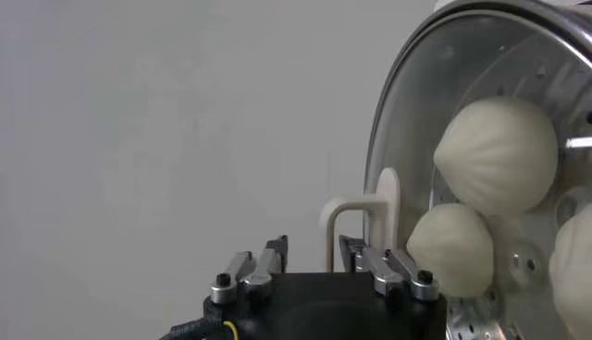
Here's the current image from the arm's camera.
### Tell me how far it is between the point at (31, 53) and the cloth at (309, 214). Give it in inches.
The camera can't see the cloth from here.

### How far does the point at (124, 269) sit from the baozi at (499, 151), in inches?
About 21.2 in, straight-line.

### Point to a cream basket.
I can't tell, because I don't see any cream basket.

